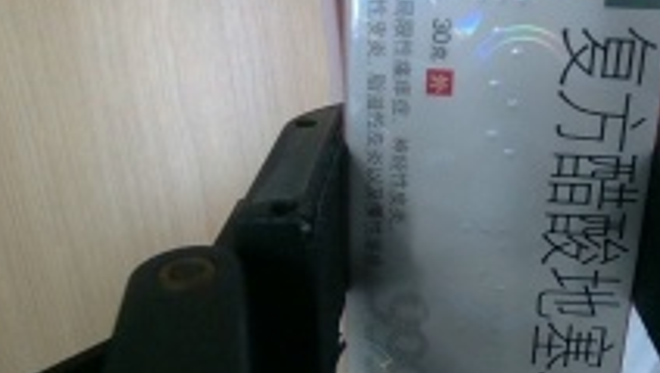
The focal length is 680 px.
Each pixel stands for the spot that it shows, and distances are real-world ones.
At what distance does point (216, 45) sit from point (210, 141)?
0.131 ft

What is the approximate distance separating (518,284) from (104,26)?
227mm

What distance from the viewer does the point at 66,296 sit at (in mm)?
316

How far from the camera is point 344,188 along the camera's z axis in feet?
0.305

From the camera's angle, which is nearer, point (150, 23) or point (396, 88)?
point (396, 88)

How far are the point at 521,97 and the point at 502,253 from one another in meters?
0.022

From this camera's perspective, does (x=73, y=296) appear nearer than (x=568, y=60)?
No

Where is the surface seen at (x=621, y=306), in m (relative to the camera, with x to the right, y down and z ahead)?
(0.041, 0.017, 0.091)

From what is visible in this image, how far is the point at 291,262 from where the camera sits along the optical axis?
76 mm

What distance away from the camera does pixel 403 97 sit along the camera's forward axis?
0.087 m

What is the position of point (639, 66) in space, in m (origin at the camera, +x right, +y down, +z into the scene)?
(0.039, -0.015, 0.080)

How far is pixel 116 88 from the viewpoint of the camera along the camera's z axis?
11.07 inches

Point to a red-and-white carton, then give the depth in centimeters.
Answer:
(505, 147), 8.6 centimeters

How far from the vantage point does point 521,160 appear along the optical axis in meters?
0.086

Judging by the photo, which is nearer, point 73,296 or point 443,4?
point 443,4

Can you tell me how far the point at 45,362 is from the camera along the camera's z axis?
32.8 cm

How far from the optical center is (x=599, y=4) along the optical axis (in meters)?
0.078
